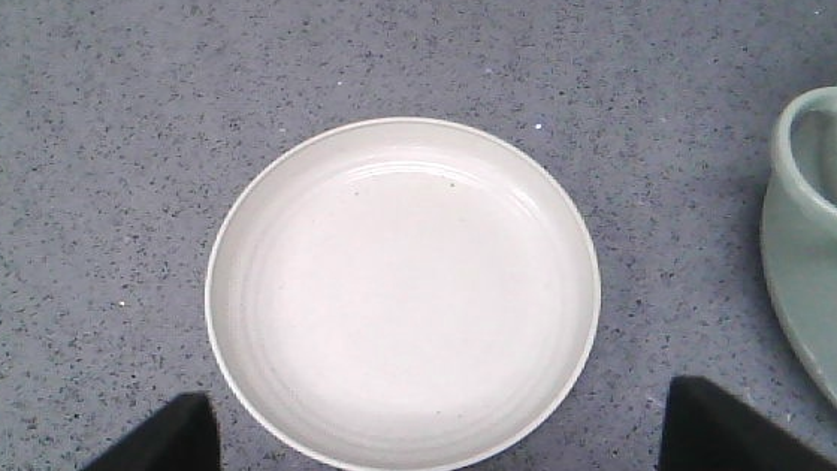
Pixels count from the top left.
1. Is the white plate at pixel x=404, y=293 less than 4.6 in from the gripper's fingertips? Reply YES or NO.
NO
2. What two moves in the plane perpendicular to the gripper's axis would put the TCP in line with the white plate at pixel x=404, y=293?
0.6 in to the left, then 3.6 in down
